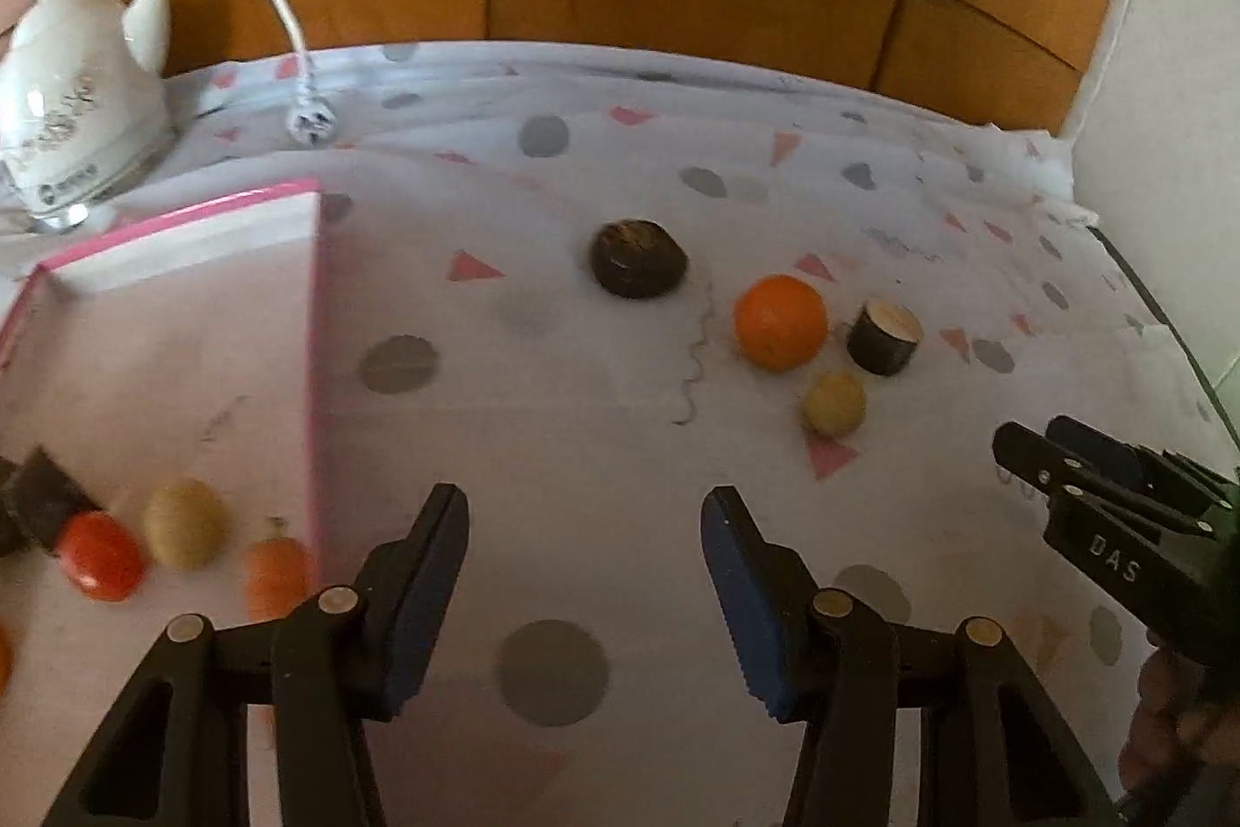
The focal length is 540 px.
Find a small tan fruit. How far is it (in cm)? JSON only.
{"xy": [834, 403], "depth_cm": 18.4}
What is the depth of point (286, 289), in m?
0.21
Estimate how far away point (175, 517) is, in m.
0.12
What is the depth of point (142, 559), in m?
0.12
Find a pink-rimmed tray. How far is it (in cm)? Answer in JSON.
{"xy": [147, 355], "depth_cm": 17.9}
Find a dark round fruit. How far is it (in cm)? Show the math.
Pixel: (639, 258)
Edge pixels: (587, 259), (688, 259)
Size in pixels = 688 - 587 = 101 px
Actual size: about 4.5 cm
Distance = focal length * actual size / size in pixels = 540 * 4.5 / 101 = 24.1 cm
